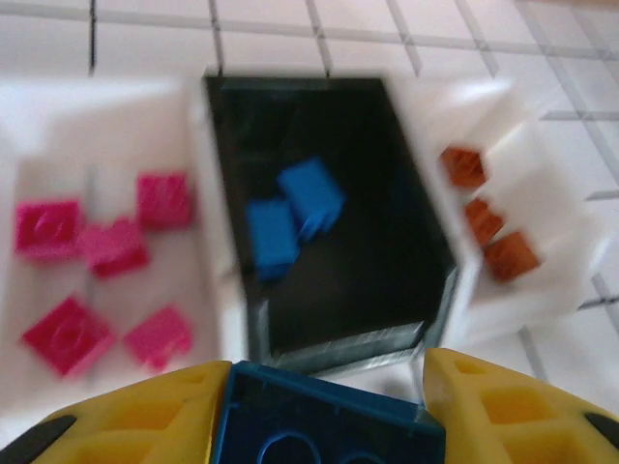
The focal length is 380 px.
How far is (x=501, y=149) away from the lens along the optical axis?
1.009 ft

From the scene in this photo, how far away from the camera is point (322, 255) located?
0.27 m

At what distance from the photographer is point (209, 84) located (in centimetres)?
21.6

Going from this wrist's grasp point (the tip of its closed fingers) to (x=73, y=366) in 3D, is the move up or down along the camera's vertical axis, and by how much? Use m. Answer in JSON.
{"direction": "down", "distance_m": 0.032}

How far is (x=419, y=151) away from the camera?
236 millimetres

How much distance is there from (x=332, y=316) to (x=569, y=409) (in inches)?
7.76

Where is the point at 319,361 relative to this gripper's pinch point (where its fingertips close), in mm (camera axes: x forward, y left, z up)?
(114, -5, -35)

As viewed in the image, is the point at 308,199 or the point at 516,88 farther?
the point at 516,88

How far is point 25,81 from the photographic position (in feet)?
0.64

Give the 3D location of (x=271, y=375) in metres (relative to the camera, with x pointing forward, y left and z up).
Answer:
(0.079, 0.008, -0.029)

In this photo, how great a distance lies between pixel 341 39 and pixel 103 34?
0.707ft

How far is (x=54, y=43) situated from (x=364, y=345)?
1.053 feet

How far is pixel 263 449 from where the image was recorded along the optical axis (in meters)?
0.08

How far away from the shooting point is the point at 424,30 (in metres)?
0.42

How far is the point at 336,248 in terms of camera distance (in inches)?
10.96

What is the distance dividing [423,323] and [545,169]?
152 mm

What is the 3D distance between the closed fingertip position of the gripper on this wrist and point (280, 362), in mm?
110

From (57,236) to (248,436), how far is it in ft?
0.64

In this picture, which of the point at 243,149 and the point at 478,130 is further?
the point at 478,130

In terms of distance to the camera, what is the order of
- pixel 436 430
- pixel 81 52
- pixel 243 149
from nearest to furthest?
pixel 436 430 → pixel 243 149 → pixel 81 52

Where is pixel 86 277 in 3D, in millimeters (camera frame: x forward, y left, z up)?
(230, 134, -26)

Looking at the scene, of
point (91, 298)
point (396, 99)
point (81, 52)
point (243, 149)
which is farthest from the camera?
point (81, 52)

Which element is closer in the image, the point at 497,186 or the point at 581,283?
the point at 581,283

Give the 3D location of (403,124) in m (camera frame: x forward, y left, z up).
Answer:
(0.243, -0.061, 0.070)

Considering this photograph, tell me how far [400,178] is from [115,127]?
0.18m

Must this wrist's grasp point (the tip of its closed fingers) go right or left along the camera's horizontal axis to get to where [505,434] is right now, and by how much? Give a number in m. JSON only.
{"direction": "right", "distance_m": 0.029}

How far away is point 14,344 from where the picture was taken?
208 millimetres
